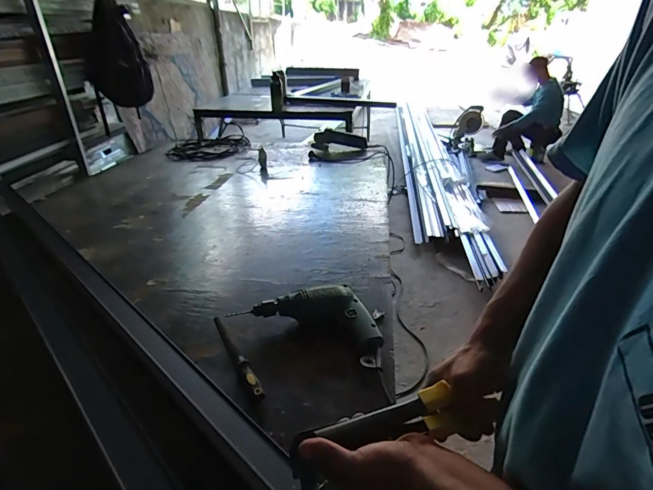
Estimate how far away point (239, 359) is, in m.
0.619
